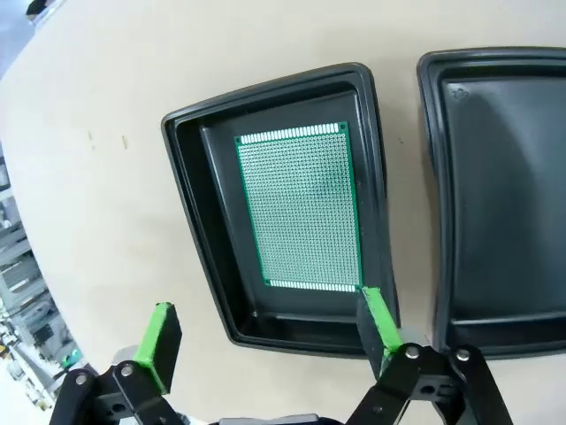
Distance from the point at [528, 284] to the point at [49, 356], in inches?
119.0 in
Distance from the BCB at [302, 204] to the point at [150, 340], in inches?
5.4 in
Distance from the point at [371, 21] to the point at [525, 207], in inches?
5.7 in
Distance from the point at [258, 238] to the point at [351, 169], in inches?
3.5 in
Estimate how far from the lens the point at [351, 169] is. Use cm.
19.3 cm
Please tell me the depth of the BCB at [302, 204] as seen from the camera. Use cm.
21.6 cm
